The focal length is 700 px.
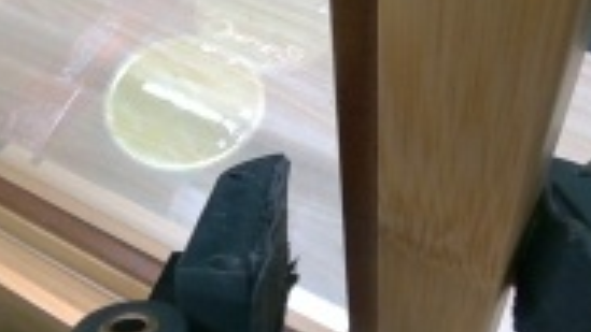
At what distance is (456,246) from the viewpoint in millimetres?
86

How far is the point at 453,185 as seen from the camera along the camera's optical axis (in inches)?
3.09

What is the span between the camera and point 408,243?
3.56 inches

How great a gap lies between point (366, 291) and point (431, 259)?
2.2 centimetres

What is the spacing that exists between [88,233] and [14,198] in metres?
0.028

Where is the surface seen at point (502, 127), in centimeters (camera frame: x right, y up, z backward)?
(2.1, 0.4, -6.9)

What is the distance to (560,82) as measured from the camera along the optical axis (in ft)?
0.207

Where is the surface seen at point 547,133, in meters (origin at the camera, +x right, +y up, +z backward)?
(0.025, 0.003, -0.069)

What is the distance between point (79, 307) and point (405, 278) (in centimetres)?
12.0

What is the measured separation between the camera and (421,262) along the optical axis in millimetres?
93

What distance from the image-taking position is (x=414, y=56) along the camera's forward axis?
0.219ft

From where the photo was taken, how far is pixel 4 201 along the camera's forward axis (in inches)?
8.08

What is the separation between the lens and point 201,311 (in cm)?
6.9

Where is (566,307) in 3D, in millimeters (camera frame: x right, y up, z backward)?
(31, -16, -78)

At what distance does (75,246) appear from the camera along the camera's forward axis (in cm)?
19.3
